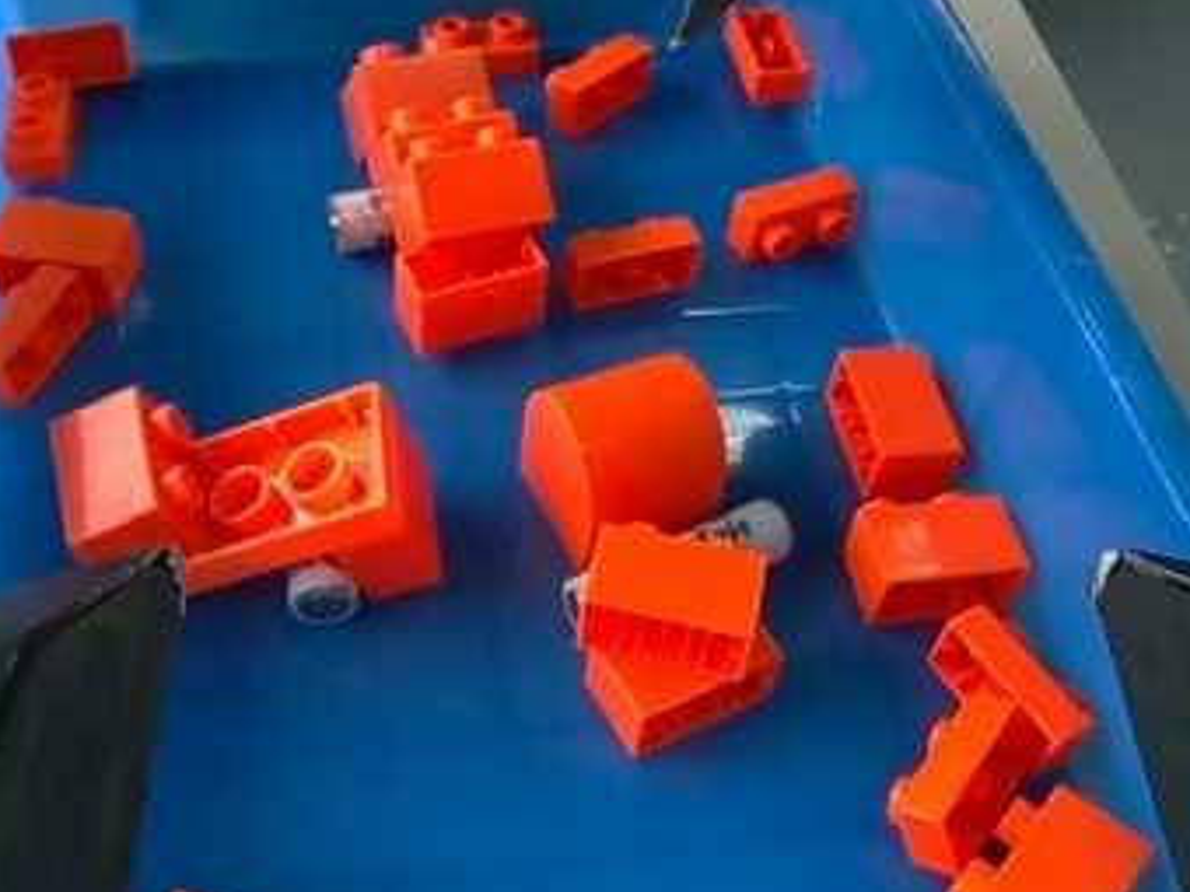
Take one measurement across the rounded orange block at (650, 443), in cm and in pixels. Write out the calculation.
Actual size: about 4.1 cm
Endpoints: (533, 488), (723, 416)
Size in the image = sqrt((723 - 533)^2 + (488 - 416)^2) = 203 px
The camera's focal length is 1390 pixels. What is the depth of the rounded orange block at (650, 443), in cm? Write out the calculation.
Depth = focal length * actual size / size in the image = 1390 * 4.1 / 203 = 28.1 cm
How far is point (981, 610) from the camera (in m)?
0.255
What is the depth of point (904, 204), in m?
0.311
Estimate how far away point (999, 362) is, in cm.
27.4
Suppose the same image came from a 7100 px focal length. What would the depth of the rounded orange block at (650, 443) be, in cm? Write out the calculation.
Depth = focal length * actual size / size in the image = 7100 * 4.1 / 203 = 143.4 cm
